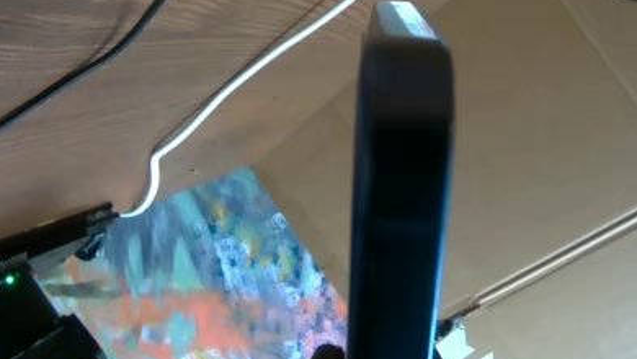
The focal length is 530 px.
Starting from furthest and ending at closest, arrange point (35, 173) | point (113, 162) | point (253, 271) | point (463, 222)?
point (253, 271)
point (463, 222)
point (113, 162)
point (35, 173)

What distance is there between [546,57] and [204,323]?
85.8cm

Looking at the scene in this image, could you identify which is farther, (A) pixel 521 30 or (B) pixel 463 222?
(B) pixel 463 222

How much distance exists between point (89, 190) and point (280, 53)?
0.234m

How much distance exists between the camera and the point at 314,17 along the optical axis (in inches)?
19.60

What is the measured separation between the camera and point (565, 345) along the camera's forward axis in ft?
2.832

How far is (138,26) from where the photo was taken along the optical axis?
315 millimetres

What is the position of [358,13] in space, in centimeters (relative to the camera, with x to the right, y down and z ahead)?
(4.5, -18.3, 58.4)

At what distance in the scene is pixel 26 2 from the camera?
251mm

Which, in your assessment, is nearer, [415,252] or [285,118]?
[415,252]

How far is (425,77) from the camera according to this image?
55 millimetres

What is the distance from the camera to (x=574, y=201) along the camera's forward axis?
80.6cm

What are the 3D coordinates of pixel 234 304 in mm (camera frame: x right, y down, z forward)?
(-174, 262, 1124)

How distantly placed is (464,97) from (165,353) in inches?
34.03

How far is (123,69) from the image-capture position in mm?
364

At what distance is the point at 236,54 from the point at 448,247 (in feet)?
1.887

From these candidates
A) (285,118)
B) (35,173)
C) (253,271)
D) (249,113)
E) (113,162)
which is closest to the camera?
(35,173)

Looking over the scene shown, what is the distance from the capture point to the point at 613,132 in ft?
2.500

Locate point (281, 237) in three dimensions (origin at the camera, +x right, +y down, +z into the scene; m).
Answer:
(-0.070, 0.113, 1.046)

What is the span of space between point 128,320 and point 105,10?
1.073 m

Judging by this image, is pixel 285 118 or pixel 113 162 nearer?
pixel 113 162

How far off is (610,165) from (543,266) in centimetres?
19.5

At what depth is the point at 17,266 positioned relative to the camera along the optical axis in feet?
1.616
